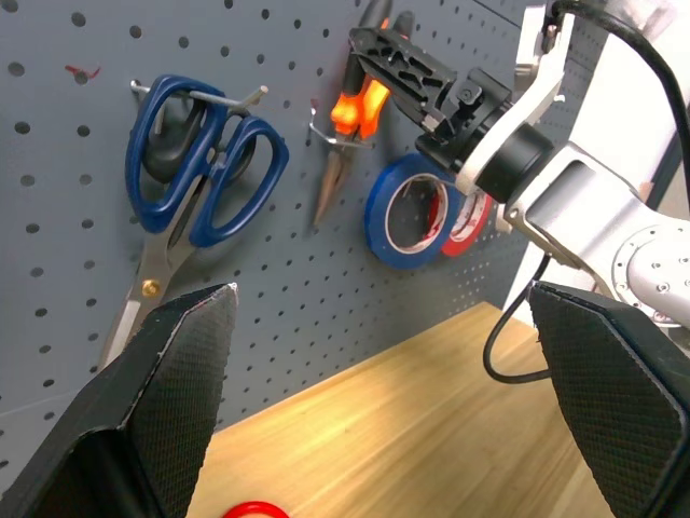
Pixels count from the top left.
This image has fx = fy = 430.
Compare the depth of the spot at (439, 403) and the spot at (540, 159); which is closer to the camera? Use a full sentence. Between the spot at (540, 159) and the spot at (439, 403), the nearer to the camera turns out to be the spot at (540, 159).
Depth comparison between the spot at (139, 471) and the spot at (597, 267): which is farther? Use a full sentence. Of the pair the spot at (139, 471) and the spot at (597, 267), the one farther out is the spot at (597, 267).
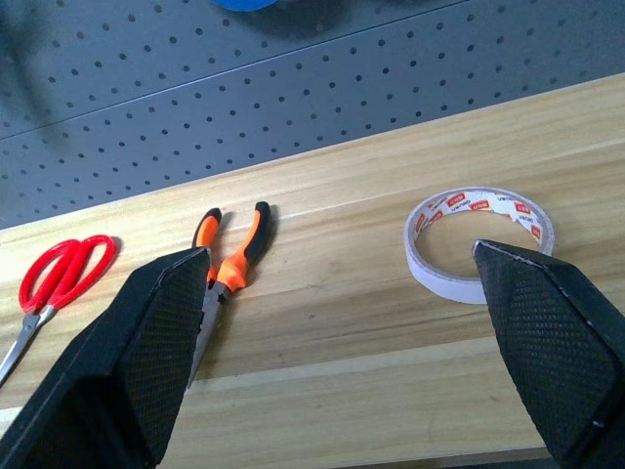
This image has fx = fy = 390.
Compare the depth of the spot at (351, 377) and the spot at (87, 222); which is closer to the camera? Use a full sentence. Between the spot at (87, 222) and the spot at (351, 377), the nearer to the camera turns out to be the spot at (351, 377).
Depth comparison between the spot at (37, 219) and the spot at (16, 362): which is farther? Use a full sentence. Of the pair the spot at (37, 219) and the spot at (16, 362), the one farther out is the spot at (37, 219).
